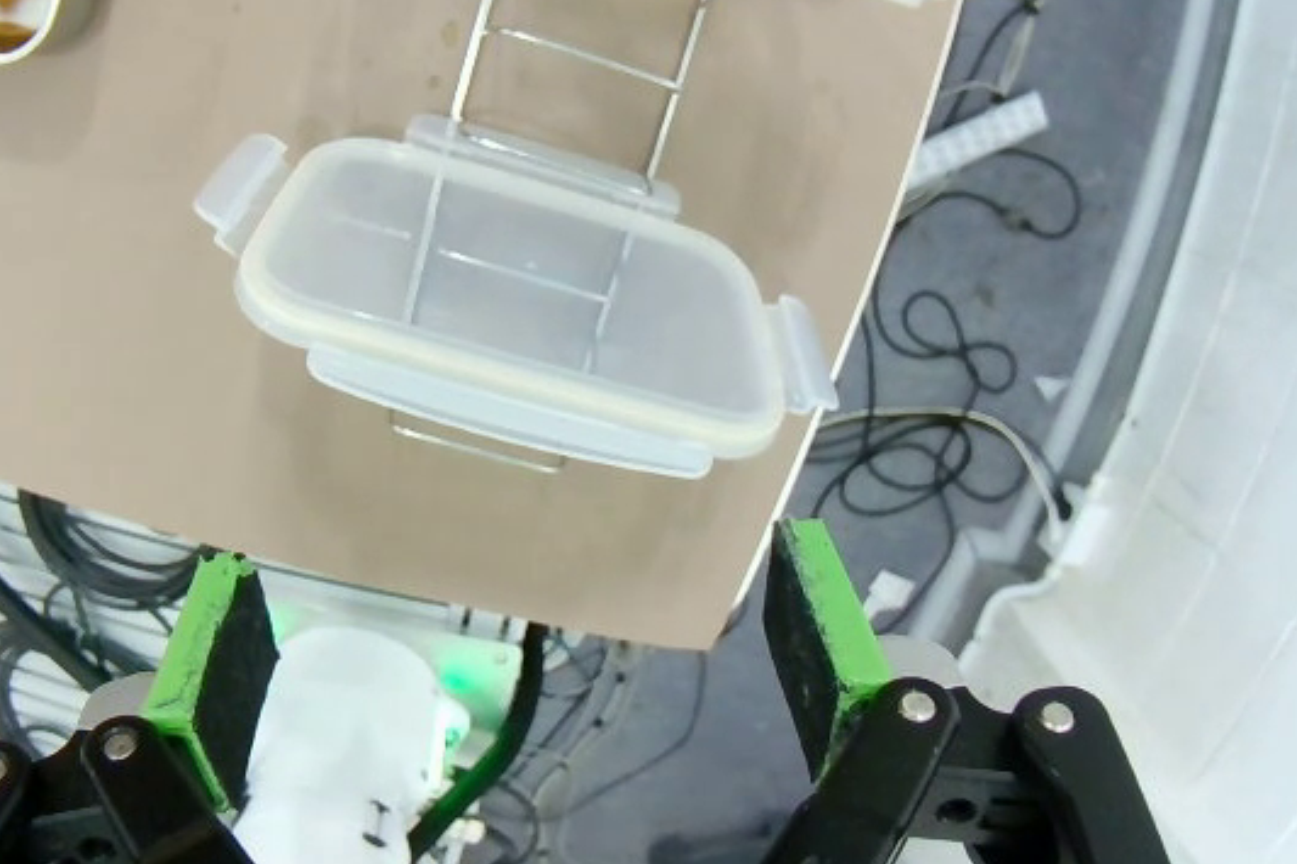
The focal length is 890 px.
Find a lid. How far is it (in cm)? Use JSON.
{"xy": [507, 305], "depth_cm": 28.4}
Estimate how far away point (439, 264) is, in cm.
29.5
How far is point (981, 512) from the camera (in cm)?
149.5
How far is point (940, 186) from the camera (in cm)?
128.3
